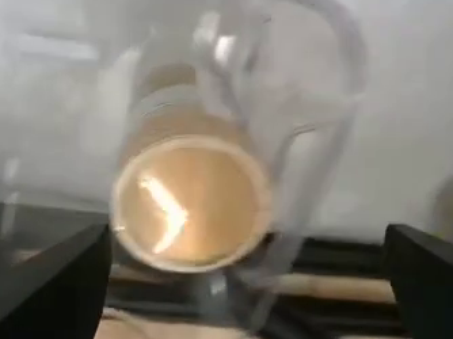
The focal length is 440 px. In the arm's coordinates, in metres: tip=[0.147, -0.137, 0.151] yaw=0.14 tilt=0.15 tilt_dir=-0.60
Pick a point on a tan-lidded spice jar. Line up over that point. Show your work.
Tan-lidded spice jar: pixel (189, 194)
Spot straight below the gripper: (223, 157)
Offset right in the picture ≈ -0.012 m
Offset up in the picture ≈ -0.015 m
Picture right, in the arm's axes = (cos(yaw), sin(yaw)) = (cos(0.14), sin(0.14)) = (0.990, 0.140)
Picture up, in the arm's axes = (-sin(yaw), cos(yaw)) = (-0.140, 0.990)
Move = offset right * picture right + offset up * picture up = -0.012 * (0.990, 0.140) + (-0.015) * (-0.140, 0.990) = (-0.010, -0.017) m
Target = tip + move = (0.147, -0.137) + (-0.010, -0.017) = (0.137, -0.154) m
Length of the move = sqrt((-0.010)^2 + (-0.017)^2) = 0.01972 m
Already lined up (within 0.02 m)? 0.01972 < 0.02, so yes
